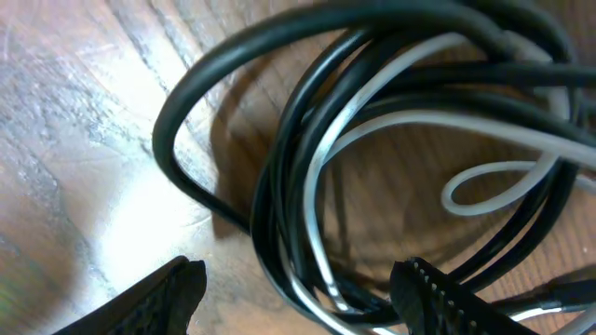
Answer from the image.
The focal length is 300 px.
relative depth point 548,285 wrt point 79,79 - 4 cm
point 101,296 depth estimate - 12 cm
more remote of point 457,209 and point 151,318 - Point 457,209
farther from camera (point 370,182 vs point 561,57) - Point 370,182
